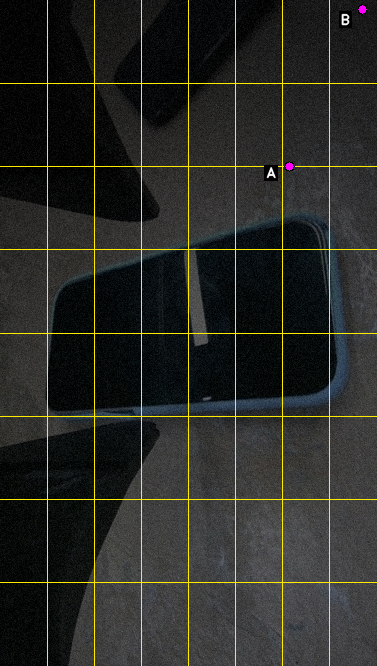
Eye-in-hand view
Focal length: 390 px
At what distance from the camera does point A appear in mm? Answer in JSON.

{"answer_mm": 173}

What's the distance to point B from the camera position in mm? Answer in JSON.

{"answer_mm": 171}

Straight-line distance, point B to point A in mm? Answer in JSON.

{"answer_mm": 78}

